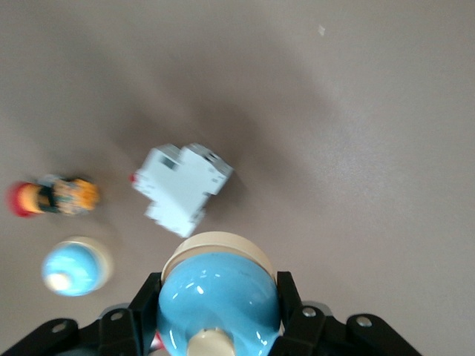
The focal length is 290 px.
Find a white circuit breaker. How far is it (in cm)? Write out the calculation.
Pixel: (179, 178)
Edges: (145, 161), (205, 201)
Size in the image = sqrt((205 - 145)^2 + (201 - 161)^2) = 72 px
Actual size: about 6.5 cm
Depth = focal length * actual size / size in the image = 290 * 6.5 / 72 = 26.2 cm
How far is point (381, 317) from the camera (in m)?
0.288
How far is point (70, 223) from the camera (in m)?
0.326
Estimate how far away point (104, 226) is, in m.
0.319
